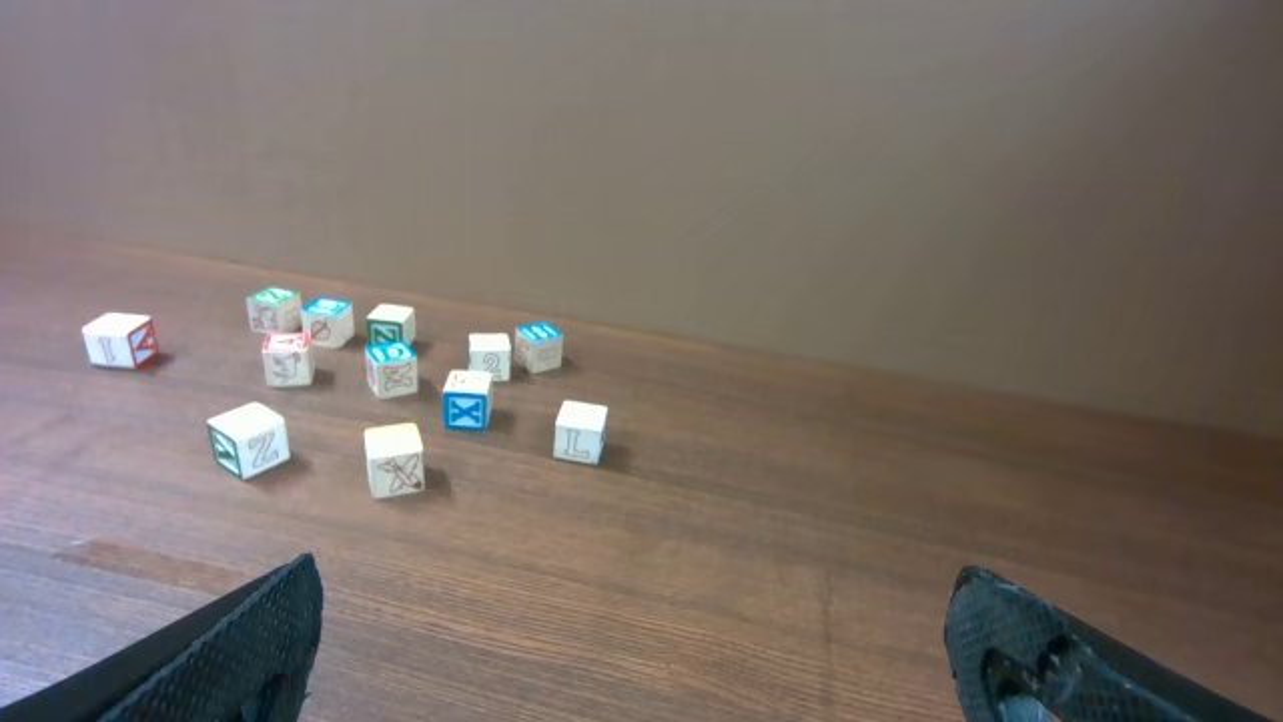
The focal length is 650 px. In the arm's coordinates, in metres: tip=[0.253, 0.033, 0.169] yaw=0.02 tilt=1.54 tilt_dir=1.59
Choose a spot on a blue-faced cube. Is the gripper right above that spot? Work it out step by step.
Blue-faced cube: at (466, 392)
Where the gripper would land: below the picture
Error right in the picture ≈ -0.100 m
Error up in the picture ≈ 0.315 m
Picture right, in the arm's axes = (cos(yaw), sin(yaw)) = (cos(0.02), sin(0.02)) = (1.000, 0.020)
Picture up, in the arm's axes = (-sin(yaw), cos(yaw)) = (-0.020, 1.000)
Move = error right × picture right + error up × picture up = -0.100 × (1.000, 0.020) + 0.315 × (-0.020, 1.000) = (-0.106, 0.313) m
Goal = tip + move = (0.253, 0.033) + (-0.106, 0.313) = (0.147, 0.346) m
Length of the move = √((-0.106)² + 0.313²) = 0.330 m
Lined up (within 0.02 m)? 0.330 ≥ 0.02, so no
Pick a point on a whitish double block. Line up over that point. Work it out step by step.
Whitish double block: at (247, 430)
Where the gripper would land: below the picture
Error right in the picture ≈ -0.208 m
Error up in the picture ≈ 0.243 m
Picture right, in the arm's axes = (cos(yaw), sin(yaw)) = (cos(0.02), sin(0.02)) = (1.000, 0.020)
Picture up, in the arm's axes = (-sin(yaw), cos(yaw)) = (-0.020, 1.000)
Move = error right × picture right + error up × picture up = -0.208 × (1.000, 0.020) + 0.243 × (-0.020, 1.000) = (-0.213, 0.239) m
Goal = tip + move = (0.253, 0.033) + (-0.213, 0.239) = (0.040, 0.272) m
Length of the move = √((-0.213)² + 0.239²) = 0.320 m
Lined up already (within 0.02 m)? 0.320 ≥ 0.02, so no
